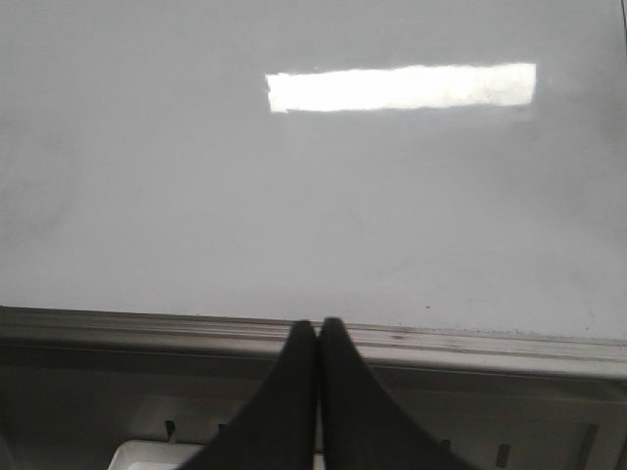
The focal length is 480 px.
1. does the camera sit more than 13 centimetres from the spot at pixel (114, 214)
yes
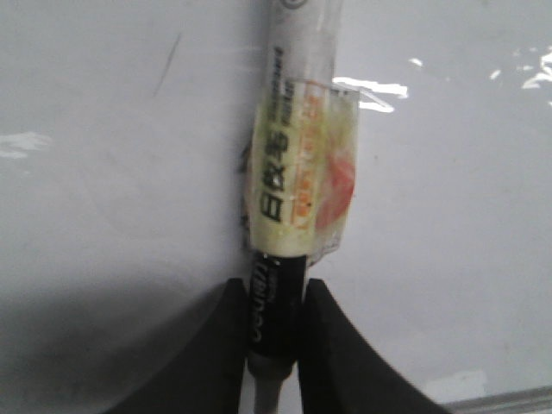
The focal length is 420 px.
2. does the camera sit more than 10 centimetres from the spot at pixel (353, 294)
yes
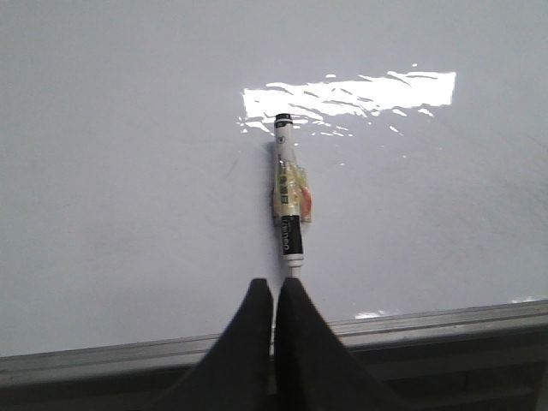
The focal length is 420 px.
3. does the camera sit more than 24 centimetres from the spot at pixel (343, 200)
yes
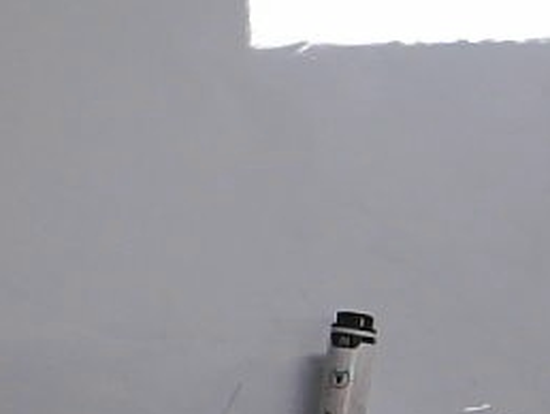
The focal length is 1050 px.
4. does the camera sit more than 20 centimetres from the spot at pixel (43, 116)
yes
